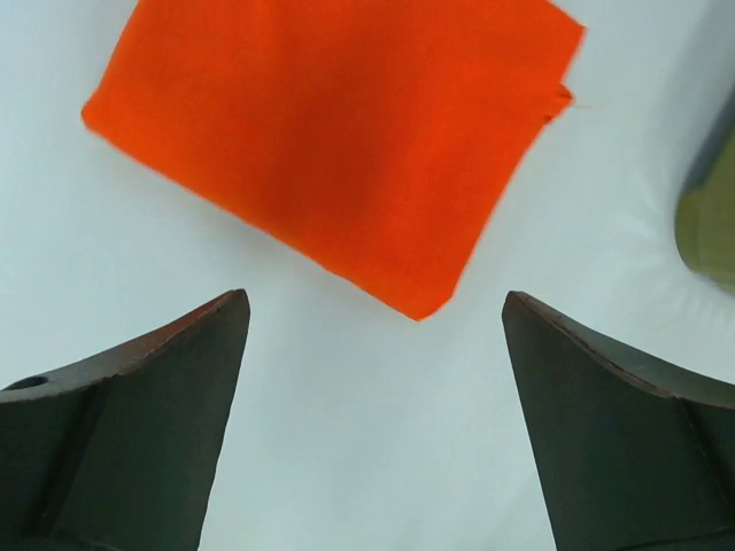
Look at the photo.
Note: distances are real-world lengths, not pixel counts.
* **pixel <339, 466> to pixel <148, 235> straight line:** 0.201 m
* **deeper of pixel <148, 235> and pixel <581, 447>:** Pixel <148, 235>
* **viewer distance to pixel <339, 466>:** 0.325 m
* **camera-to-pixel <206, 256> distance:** 0.287 m
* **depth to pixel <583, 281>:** 0.362 m
